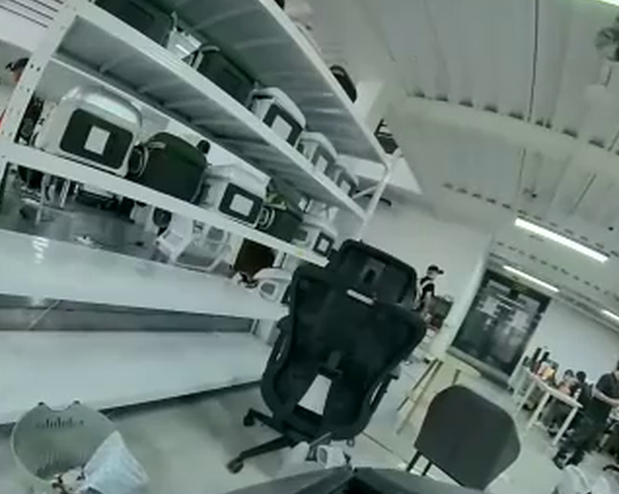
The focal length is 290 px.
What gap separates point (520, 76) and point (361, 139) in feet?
4.545

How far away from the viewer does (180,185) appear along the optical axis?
1.303m

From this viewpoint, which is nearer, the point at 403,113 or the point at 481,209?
the point at 403,113

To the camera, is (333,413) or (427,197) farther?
(427,197)

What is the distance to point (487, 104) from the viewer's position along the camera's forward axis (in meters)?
2.415

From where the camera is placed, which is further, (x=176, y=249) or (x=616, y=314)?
(x=616, y=314)

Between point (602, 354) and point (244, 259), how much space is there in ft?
19.991

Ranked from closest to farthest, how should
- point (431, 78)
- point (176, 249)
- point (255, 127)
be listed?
point (255, 127) → point (176, 249) → point (431, 78)

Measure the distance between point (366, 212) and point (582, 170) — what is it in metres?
2.247

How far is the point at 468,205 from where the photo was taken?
174.05 inches

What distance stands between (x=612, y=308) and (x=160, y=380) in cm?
609.9

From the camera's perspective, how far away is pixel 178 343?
72.32 inches

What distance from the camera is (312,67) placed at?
1409 millimetres

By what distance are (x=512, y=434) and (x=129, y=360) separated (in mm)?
1875

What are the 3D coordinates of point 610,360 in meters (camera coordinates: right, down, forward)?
(4.990, 1.568, 3.143)

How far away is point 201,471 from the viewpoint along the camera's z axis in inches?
41.30

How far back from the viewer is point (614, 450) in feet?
9.291

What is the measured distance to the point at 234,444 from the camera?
1312 mm

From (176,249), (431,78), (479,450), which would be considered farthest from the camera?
(431,78)

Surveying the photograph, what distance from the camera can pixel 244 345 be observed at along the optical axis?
2246 millimetres

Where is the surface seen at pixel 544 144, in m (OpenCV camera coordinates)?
(1.976, -1.025, 2.156)

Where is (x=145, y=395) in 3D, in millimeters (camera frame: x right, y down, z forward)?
(-801, 650, 1199)

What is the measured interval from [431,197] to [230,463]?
15.260ft
